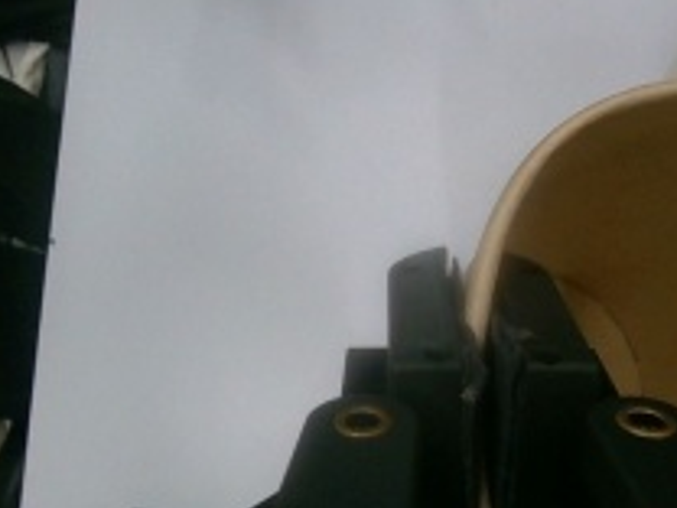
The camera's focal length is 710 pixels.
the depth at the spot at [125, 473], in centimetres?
28.8 cm or so.
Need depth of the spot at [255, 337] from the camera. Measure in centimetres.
About 30.7 cm from the camera.
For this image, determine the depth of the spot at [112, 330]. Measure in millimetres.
Somewhere near 310 mm.
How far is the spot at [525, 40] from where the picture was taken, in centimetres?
Its depth is about 36.1 cm.
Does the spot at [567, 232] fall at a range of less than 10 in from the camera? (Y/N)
Y
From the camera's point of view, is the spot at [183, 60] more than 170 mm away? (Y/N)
Y
